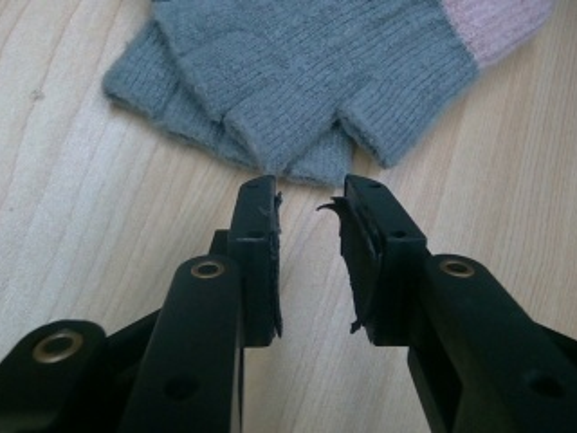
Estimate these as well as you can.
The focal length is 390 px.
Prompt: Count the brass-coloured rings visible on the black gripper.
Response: Three

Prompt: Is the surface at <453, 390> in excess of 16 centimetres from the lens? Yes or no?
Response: No.

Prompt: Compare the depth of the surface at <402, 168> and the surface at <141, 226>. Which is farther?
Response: surface at <402, 168>

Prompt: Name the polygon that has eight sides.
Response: Octagon

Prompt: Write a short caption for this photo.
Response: Black gripper reaching towards grey knitted gloves

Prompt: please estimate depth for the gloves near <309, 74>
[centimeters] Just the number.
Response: 14.8

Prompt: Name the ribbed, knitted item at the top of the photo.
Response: Fingerless gloves

